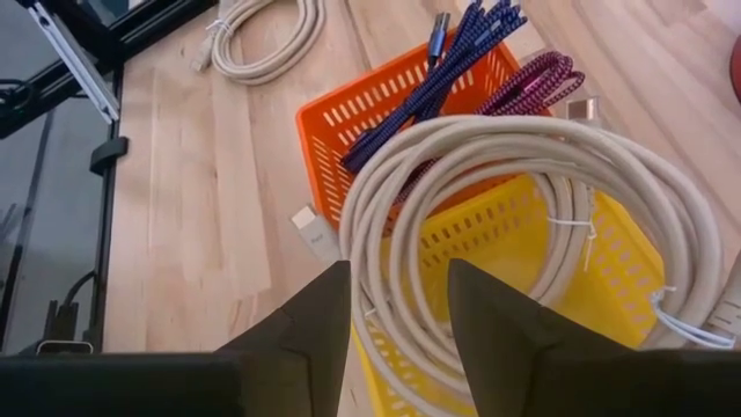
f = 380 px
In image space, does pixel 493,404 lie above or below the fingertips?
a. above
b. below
b
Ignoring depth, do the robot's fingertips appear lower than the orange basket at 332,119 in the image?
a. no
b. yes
b
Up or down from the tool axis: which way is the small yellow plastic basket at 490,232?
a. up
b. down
b
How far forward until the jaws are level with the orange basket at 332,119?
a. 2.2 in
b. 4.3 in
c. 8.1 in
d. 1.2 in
c
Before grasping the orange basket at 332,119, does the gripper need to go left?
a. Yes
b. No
a
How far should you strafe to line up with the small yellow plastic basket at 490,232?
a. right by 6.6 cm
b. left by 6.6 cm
a
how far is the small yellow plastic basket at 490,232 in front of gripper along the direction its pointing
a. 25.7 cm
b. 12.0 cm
b
